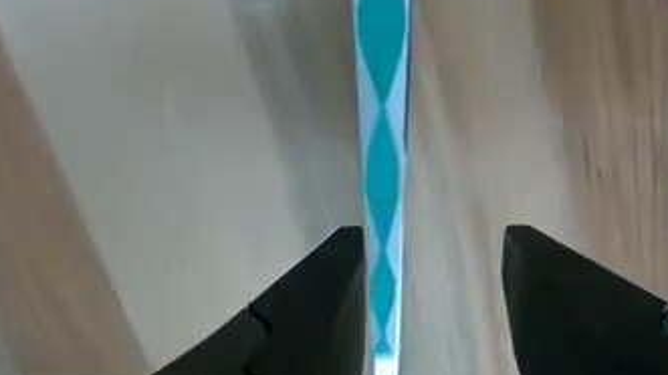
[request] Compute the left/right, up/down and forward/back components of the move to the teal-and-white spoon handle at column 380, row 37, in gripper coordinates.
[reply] 0.9 centimeters to the left, 3.4 centimeters up and 1.6 centimeters forward.
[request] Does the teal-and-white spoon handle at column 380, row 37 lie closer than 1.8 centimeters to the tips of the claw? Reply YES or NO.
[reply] NO.
